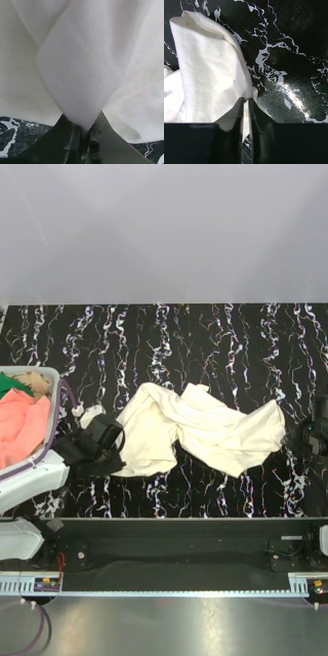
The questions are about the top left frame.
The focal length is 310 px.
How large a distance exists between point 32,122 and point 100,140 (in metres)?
0.074

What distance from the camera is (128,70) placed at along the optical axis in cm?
14.5

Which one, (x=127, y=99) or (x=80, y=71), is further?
(x=127, y=99)

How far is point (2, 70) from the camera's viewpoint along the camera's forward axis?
148 mm

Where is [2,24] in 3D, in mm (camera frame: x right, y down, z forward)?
(-37, -27, 142)

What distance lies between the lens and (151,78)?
0.152m

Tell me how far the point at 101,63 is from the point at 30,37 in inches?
1.76

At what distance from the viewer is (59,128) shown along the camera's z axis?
0.111 meters

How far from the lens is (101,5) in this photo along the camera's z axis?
0.353ft

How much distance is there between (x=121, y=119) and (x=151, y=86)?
0.023m

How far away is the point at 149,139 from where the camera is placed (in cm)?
16.9

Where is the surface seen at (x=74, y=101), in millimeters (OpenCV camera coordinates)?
(-3, 8, 125)

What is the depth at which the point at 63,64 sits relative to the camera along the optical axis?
0.378 ft

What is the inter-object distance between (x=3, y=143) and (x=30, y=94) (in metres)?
0.034

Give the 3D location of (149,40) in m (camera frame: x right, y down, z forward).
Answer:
(0.032, -0.019, 0.142)

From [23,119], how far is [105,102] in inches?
2.05

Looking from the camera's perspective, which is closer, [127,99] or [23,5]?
[23,5]

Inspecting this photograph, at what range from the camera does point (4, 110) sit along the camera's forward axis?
0.157 m

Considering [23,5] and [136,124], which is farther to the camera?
[136,124]

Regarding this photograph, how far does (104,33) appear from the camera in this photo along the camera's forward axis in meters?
0.111
